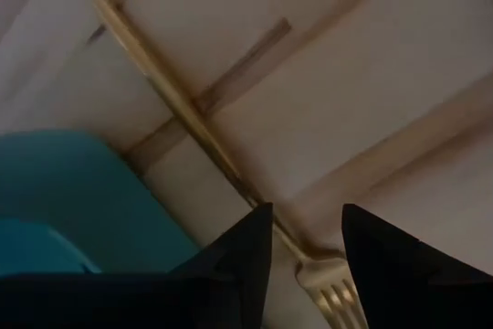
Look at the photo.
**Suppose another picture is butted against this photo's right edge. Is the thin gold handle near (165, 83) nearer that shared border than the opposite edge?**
no

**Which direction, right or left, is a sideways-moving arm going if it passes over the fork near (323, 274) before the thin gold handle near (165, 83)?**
left

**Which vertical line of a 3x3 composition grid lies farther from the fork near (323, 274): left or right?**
left

